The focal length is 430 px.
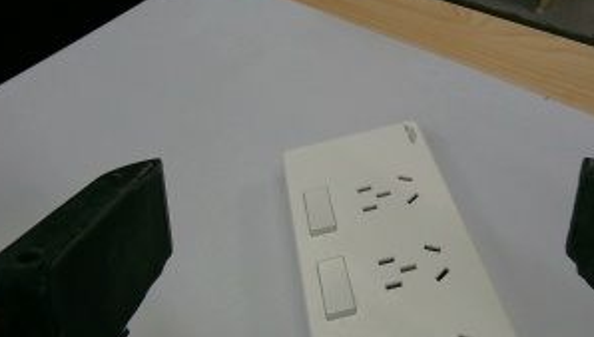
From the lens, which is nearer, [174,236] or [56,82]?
[174,236]

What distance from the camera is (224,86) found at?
36.0 centimetres

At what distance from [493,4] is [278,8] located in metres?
1.194

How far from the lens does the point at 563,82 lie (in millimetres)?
312

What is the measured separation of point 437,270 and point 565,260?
0.237ft

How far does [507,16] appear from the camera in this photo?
1.299 m

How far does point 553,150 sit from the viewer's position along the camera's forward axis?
254 millimetres

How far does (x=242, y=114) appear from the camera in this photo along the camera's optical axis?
334mm

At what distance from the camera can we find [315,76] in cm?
34.3

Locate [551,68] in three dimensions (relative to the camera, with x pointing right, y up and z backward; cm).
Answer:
(20.1, 7.9, -32.3)

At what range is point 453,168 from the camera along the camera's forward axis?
0.859 feet

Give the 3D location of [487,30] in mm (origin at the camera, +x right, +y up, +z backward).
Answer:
(169, 122, -366)

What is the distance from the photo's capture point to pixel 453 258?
202mm

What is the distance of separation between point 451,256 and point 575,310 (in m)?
0.064

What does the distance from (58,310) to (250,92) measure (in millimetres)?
296

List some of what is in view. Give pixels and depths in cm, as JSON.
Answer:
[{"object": "strip", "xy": [387, 256], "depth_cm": 21.0}]

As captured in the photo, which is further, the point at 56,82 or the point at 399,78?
the point at 56,82

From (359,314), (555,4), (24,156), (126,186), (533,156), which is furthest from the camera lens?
(555,4)
